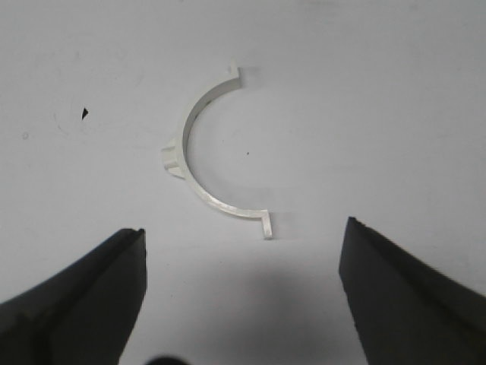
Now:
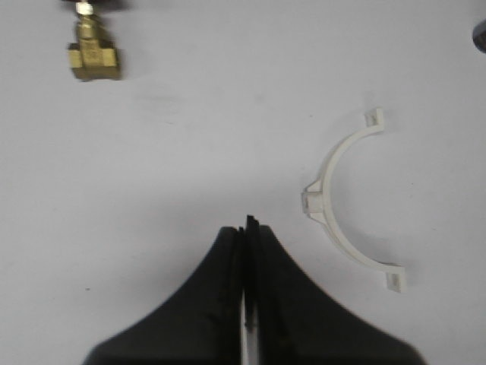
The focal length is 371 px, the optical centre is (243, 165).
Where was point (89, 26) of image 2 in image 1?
out of view
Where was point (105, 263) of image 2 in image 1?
[267, 132]
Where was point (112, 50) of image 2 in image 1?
out of view
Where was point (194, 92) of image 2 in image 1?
out of view
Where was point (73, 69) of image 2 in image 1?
out of view
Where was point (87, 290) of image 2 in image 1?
[249, 152]
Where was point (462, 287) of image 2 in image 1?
out of view
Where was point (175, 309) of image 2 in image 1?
on the gripper
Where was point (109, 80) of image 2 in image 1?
out of view
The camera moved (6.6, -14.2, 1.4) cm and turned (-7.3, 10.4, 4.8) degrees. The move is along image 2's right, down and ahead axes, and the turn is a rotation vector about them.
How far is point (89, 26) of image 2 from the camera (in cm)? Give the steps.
Match in image 1: out of view, so can't triangulate
Depth by eye ≈ 28.5 cm
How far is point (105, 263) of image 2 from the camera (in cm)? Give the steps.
Match in image 1: (267, 132)
Lens distortion: small
Corrected for the turn = (267, 132) rotated by (7.3, -10.4, -4.8) degrees = (194, 84)
Parallax in y = 84 − 263 = -179 px
Pixels from centre = 84 − 165 = -81 px
Depth = (focal length × move down − pixels from centre × move ahead) / parallax = (371 × (-14.2) − (-81) × 1.4) / (-179) = (-5268.2 − (-113.4)) / (-179) = -5154.8 / (-179) = 28.8 cm
